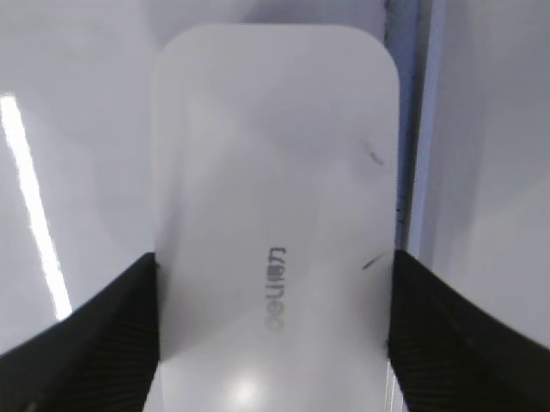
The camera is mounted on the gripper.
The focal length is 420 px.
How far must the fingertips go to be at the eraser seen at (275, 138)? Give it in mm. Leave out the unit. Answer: 43
